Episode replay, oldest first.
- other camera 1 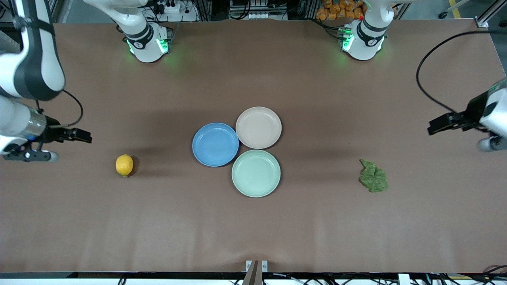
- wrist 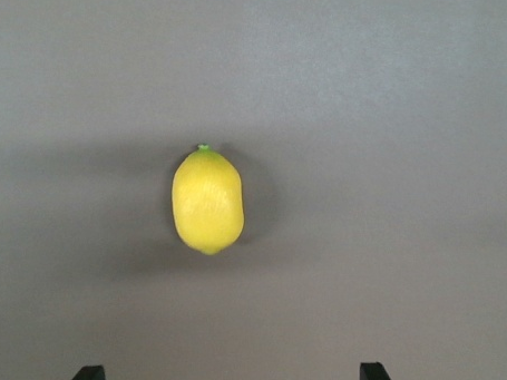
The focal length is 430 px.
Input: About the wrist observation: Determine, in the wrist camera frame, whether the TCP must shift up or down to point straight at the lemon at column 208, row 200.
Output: up
